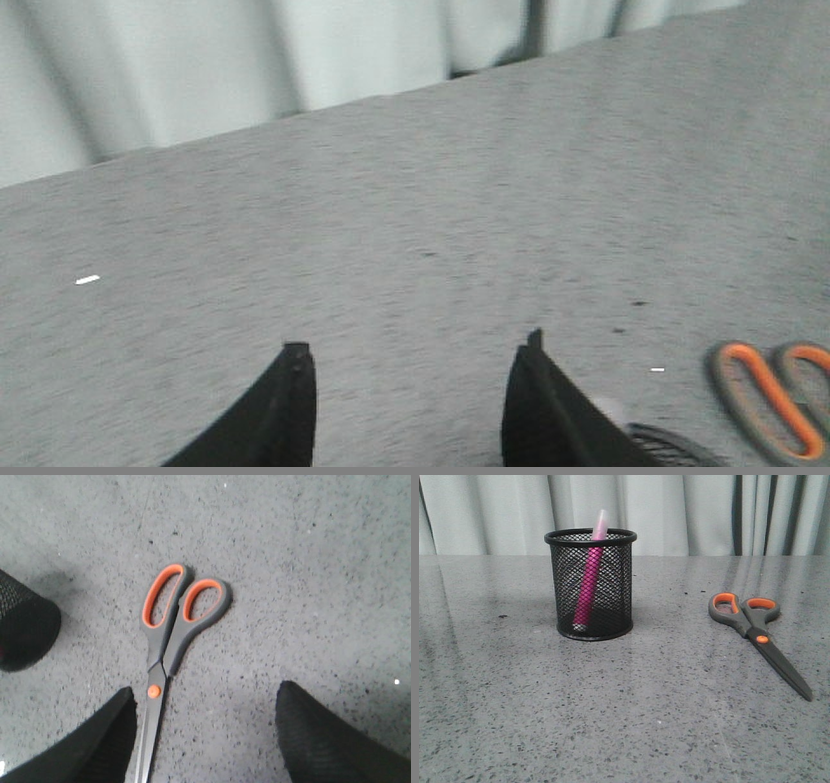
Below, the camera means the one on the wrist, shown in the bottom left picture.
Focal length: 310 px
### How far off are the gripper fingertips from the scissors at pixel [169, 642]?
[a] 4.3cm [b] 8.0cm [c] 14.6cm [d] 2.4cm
c

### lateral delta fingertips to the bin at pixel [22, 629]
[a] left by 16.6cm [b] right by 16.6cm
a

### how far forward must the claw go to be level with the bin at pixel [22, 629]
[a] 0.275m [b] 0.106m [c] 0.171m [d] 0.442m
c

